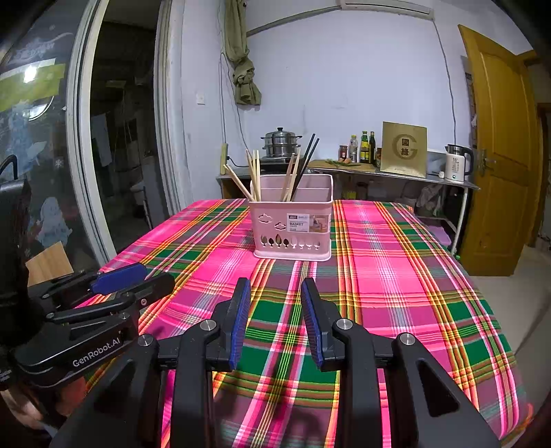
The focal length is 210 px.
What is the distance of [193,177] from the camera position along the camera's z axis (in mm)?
1291

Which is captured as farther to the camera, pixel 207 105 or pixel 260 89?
pixel 260 89

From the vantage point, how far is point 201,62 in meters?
1.069

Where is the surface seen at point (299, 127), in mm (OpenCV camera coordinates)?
(212, -859, 1606)

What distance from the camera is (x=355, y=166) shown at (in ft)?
4.234

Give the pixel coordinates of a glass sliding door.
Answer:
(52, 138)

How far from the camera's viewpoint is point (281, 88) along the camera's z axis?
150.6cm

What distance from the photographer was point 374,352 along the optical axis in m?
0.064

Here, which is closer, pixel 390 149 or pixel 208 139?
pixel 390 149

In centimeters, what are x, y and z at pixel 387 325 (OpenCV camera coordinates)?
(14.3, 12.0, 22.2)

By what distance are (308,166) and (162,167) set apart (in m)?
0.996

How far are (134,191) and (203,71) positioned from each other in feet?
5.934

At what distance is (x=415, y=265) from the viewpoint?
1.063 ft

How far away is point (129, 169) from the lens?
243.3cm

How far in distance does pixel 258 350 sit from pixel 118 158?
313.6cm

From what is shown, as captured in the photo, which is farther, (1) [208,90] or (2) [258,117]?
(2) [258,117]

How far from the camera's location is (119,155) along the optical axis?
2216 mm

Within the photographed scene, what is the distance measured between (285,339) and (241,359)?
0.057 metres
